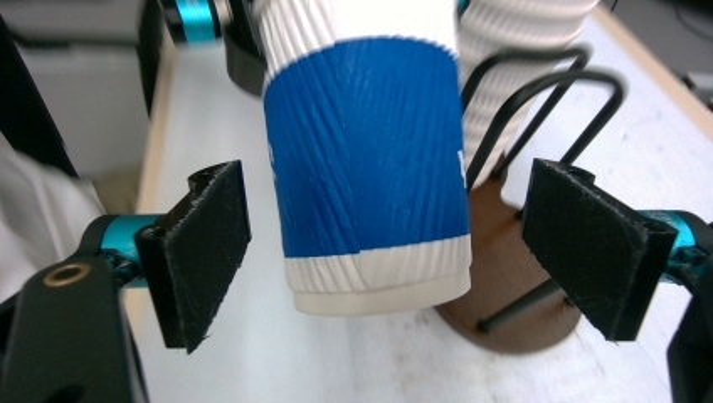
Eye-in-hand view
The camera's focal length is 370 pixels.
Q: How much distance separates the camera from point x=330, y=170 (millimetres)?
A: 105
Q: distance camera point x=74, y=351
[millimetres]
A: 47
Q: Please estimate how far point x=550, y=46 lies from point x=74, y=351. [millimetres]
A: 206
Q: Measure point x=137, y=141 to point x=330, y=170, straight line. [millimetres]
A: 1164
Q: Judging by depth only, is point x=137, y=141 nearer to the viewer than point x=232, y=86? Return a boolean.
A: false
